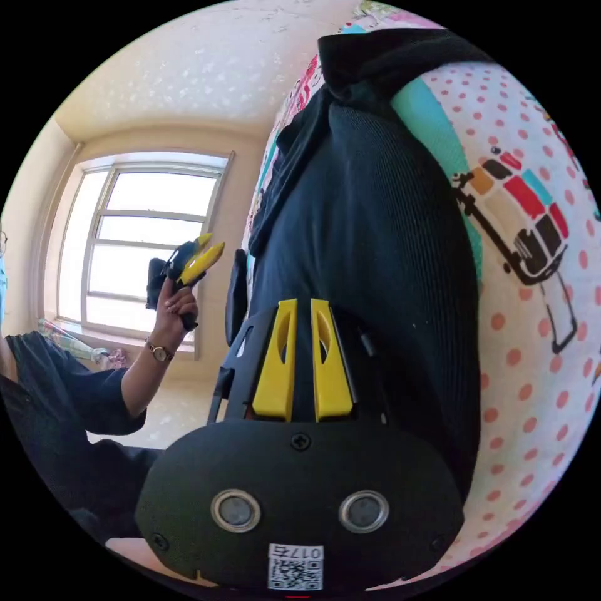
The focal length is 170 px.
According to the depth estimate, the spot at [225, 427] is 5 centimeters from the camera.
